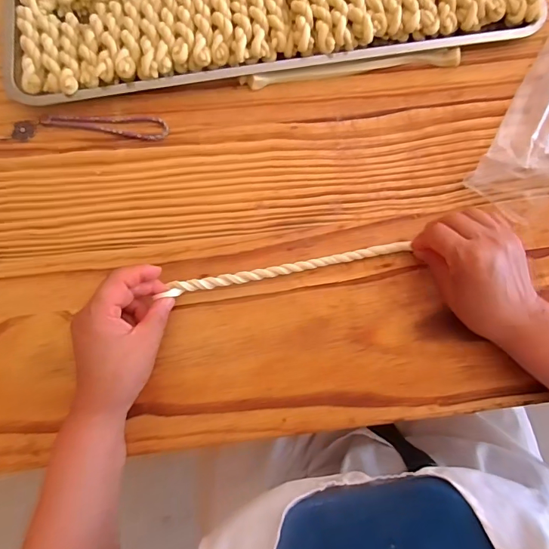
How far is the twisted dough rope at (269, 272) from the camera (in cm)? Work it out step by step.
Edges: (160, 293), (411, 244)
True size ≈ 23.4 cm
Size in pixels = sqrt((411 - 160)^2 + (293 - 244)^2) = 256 px
Focal length ≈ 430 px
Depth = focal length * true size / size in pixels = 430 * 23.4 / 256 = 39.3 cm
